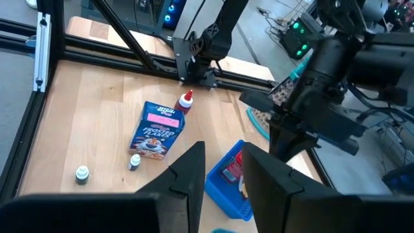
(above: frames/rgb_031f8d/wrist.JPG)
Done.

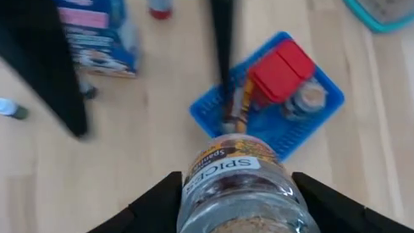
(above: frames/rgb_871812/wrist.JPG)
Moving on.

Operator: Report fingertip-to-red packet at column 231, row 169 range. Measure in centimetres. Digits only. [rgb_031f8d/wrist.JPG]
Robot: 36.2
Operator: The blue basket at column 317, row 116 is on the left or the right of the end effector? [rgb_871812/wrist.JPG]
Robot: right
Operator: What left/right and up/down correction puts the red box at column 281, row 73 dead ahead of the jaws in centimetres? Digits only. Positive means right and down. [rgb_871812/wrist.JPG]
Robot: 6.1, -1.8
